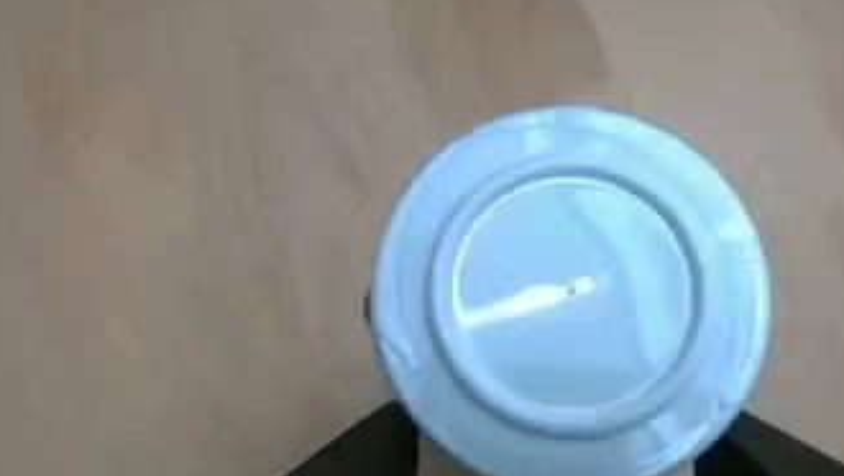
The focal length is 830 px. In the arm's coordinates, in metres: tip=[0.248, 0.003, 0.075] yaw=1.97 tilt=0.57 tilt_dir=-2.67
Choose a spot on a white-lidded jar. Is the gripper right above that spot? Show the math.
White-lidded jar: pixel (571, 285)
Where the gripper would land: (556, 431)
Gap right in the picture ≈ 0.001 m
Gap up in the picture ≈ 0.016 m
Picture right, in the arm's axes = (cos(yaw), sin(yaw)) = (cos(1.97), sin(1.97)) = (-0.389, 0.921)
Picture up, in the arm's axes = (-sin(yaw), cos(yaw)) = (-0.921, -0.389)
Move = gap right × picture right + gap up × picture up = 0.001 × (-0.389, 0.921) + 0.016 × (-0.921, -0.389) = (-0.015, -0.005) m
New position = tip + move = (0.248, 0.003) + (-0.015, -0.005) = (0.233, -0.002) m
Length of the move = √((-0.015)² + (-0.005)²) = 0.016 m
Lined up (within 0.02 m)? 0.016 < 0.02, so yes
